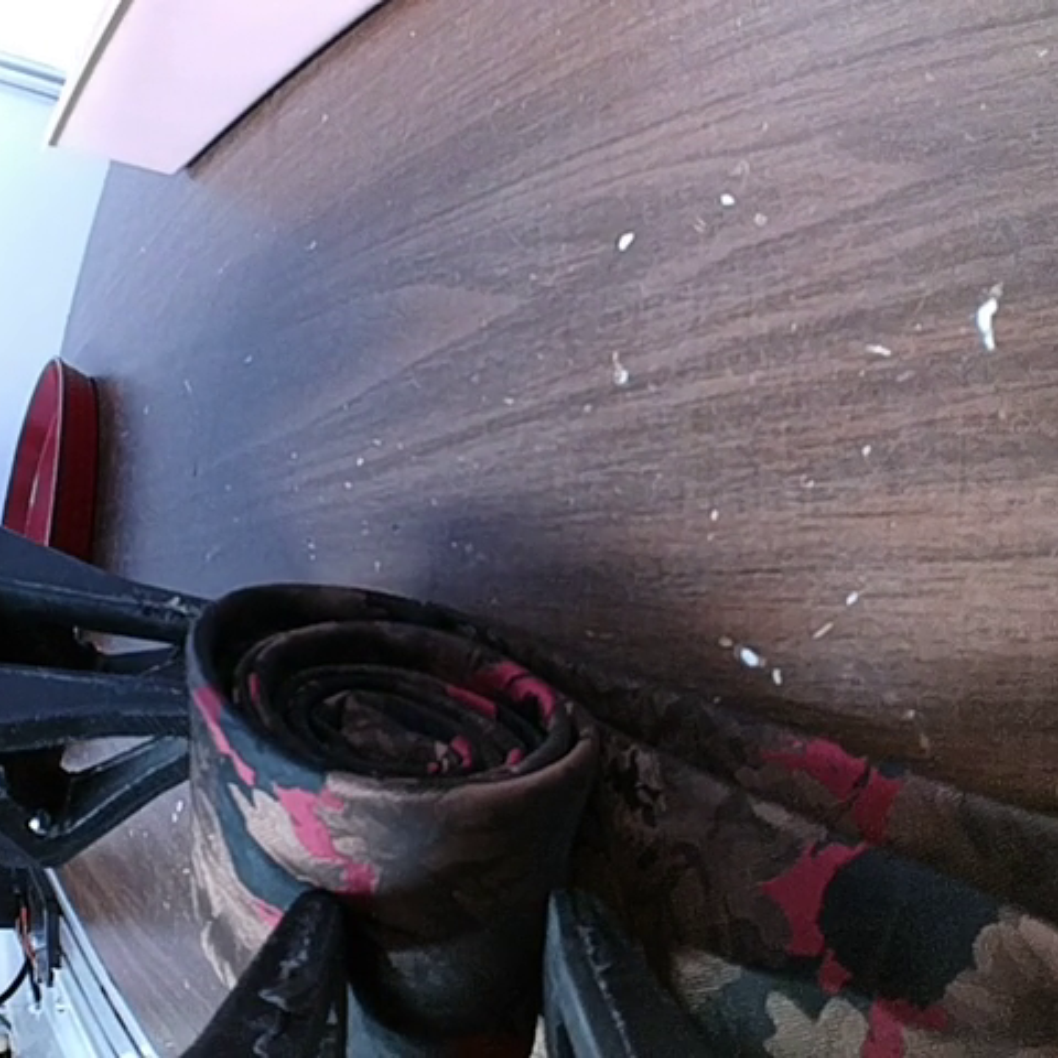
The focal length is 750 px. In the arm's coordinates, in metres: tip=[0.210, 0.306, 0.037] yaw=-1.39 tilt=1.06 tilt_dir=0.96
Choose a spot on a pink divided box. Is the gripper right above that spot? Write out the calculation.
Pink divided box: at (170, 71)
Spot straight below the gripper: (445, 927)
Error right in the image ≈ -0.147 m
Error up in the image ≈ 0.285 m
Image right, in the arm's axes = (cos(yaw), sin(yaw)) = (cos(-1.39), sin(-1.39)) = (0.180, -0.984)
Image up, in the arm's axes = (-sin(yaw), cos(yaw)) = (0.984, 0.180)
Move = error right × image right + error up × image up = -0.147 × (0.180, -0.984) + 0.285 × (0.984, 0.180) = (0.254, 0.196) m
Goal = tip + move = (0.210, 0.306) + (0.254, 0.196) = (0.464, 0.502) m
Distance to move = √(0.254² + 0.196²) = 0.321 m
Lined up (within 0.02 m)? 0.321 ≥ 0.02, so no
